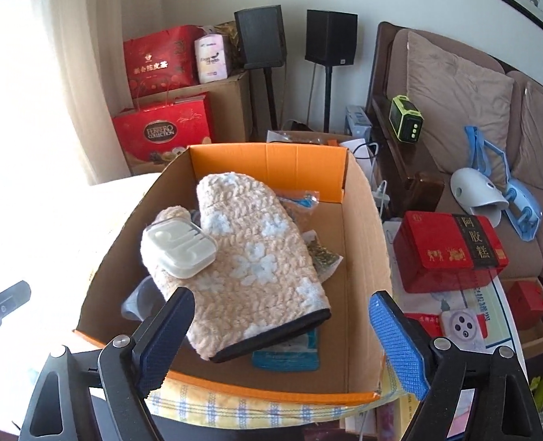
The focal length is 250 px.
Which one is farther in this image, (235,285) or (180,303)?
(235,285)

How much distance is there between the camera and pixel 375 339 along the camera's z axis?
0.550 ft

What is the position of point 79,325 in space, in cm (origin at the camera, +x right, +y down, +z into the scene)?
(-16.7, 8.9, 15.3)

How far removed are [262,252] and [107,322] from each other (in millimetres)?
177

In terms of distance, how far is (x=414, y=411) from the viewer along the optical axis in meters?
0.210

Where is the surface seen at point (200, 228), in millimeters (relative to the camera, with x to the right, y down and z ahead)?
(-79, 8, 270)

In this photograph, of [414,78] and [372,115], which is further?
[372,115]

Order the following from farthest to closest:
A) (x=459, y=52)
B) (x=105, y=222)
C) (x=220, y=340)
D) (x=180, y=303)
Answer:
(x=459, y=52) > (x=105, y=222) > (x=220, y=340) > (x=180, y=303)

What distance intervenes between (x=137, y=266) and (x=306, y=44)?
949mm

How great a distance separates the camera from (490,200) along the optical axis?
1.663ft

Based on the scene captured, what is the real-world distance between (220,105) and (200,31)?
0.932 feet

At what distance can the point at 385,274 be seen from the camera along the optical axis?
18.5cm

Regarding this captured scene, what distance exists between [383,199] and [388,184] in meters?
0.071

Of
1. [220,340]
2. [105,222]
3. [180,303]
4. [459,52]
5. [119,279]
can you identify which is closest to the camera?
[180,303]

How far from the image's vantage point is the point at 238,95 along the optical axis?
71.9 centimetres

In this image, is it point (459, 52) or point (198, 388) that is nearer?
point (198, 388)

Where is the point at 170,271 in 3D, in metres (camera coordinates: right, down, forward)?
(-0.086, 0.043, 0.197)

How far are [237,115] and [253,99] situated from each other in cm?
26.8

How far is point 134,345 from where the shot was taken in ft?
0.229

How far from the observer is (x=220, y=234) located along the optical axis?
0.261 m

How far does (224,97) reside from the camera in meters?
0.716

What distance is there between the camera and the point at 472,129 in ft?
2.100

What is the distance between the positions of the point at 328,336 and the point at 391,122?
2.063ft
